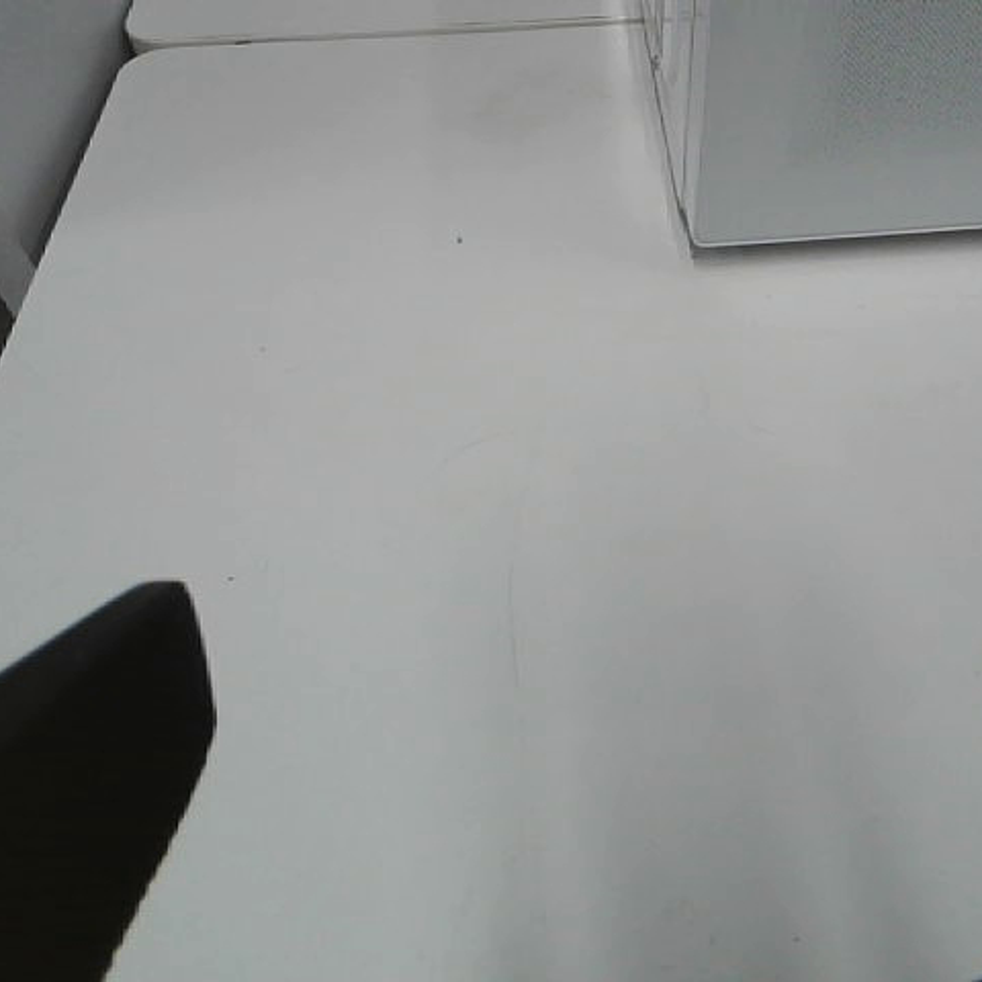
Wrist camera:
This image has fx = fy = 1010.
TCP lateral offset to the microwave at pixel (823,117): 10.6 cm to the right
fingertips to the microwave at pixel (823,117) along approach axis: 39.5 cm
